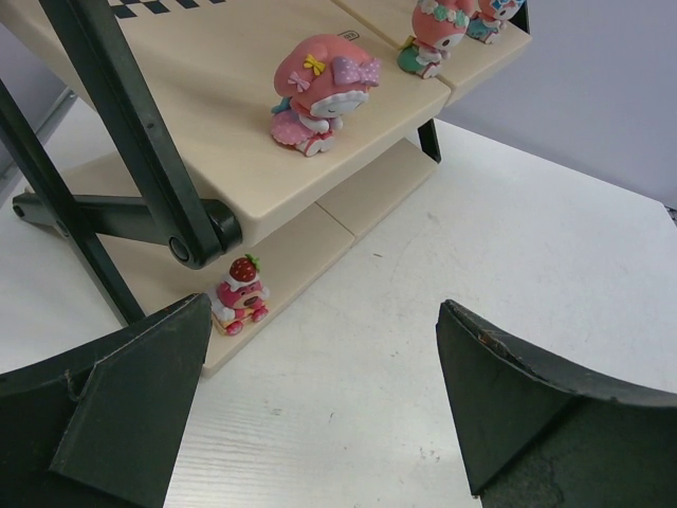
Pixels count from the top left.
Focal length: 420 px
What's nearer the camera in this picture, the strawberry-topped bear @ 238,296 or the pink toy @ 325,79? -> The pink toy.
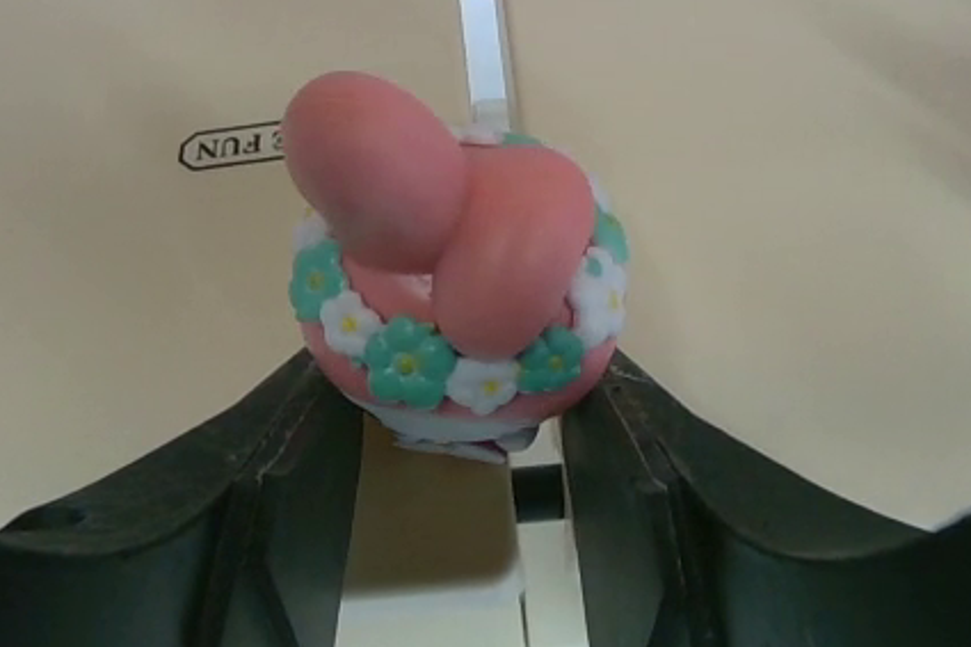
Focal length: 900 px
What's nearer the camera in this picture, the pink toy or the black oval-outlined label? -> The pink toy.
